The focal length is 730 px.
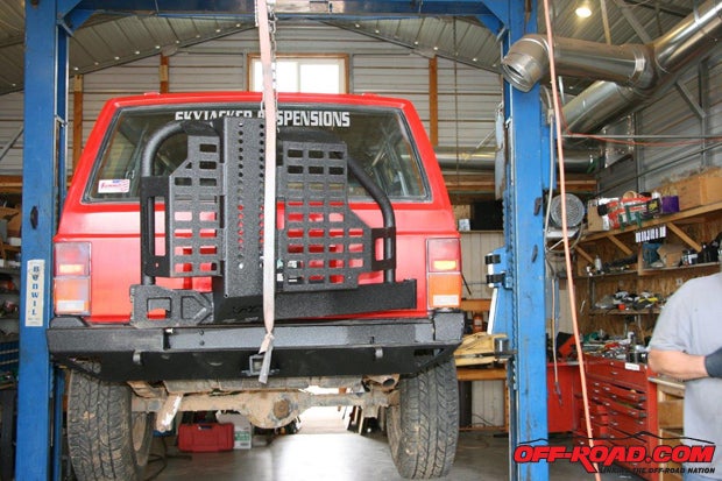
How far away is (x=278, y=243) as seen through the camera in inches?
109

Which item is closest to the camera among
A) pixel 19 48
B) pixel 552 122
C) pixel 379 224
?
pixel 379 224

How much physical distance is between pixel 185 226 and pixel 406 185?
1.38 metres

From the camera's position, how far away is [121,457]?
143 inches

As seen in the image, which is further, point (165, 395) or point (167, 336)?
point (165, 395)

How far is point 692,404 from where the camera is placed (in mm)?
3244

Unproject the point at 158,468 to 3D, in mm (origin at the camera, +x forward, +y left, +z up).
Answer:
(8633, 2399, -2711)

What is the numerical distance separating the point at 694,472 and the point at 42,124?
4.09 metres

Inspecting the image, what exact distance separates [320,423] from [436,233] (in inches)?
354

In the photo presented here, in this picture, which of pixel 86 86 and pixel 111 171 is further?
pixel 86 86

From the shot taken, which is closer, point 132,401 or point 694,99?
point 132,401

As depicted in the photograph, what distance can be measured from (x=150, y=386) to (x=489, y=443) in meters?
7.44

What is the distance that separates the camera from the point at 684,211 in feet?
25.4

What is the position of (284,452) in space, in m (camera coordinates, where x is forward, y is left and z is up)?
(9.59, 1.01, -2.79)

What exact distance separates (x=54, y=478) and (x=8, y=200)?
876 cm

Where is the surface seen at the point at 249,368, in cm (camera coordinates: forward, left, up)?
(306, 47, -54)

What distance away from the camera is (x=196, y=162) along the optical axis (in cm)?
277

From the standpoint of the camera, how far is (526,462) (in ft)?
15.3

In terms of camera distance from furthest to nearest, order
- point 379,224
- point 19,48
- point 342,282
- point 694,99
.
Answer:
1. point 19,48
2. point 694,99
3. point 379,224
4. point 342,282

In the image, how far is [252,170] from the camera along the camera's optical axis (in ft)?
9.10

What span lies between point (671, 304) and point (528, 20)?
8.26ft

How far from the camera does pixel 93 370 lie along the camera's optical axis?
3275mm

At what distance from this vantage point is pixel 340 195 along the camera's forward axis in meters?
2.90
